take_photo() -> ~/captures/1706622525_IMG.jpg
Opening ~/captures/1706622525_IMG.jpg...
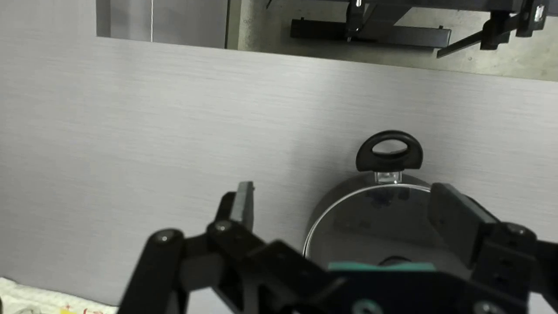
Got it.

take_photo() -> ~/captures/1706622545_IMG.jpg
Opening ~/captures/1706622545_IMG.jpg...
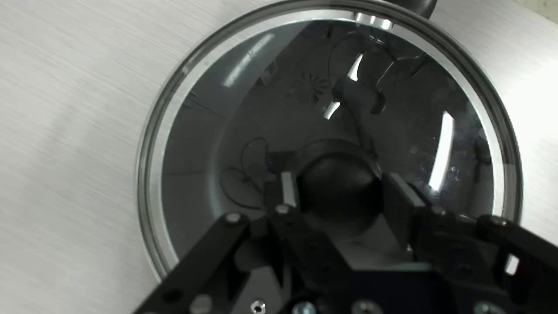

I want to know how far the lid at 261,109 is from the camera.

0.215 m

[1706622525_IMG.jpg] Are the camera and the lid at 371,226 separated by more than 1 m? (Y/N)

N

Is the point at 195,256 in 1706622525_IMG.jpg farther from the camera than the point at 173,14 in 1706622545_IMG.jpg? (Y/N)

N

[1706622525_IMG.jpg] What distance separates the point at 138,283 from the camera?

0.089 m

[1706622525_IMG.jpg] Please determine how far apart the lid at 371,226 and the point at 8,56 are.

0.716 m

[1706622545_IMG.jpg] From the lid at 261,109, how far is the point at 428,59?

0.114 m

